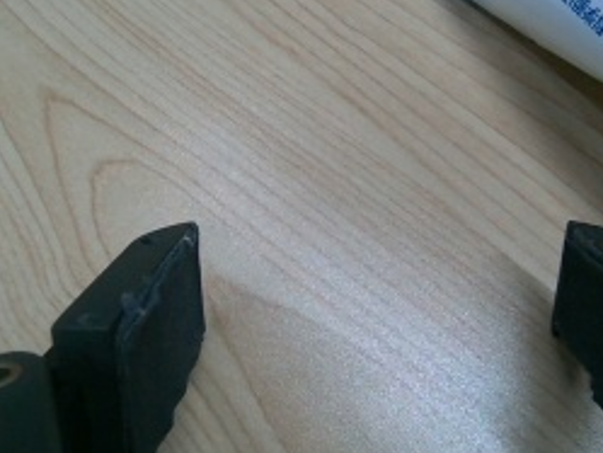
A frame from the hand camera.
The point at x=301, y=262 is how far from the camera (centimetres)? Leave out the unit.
11.3
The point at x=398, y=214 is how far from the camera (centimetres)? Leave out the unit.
11.7
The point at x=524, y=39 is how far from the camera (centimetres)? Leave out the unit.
14.2
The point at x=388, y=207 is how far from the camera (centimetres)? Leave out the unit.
11.8
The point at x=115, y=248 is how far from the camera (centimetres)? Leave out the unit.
11.8
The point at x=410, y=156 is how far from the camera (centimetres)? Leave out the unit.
12.5
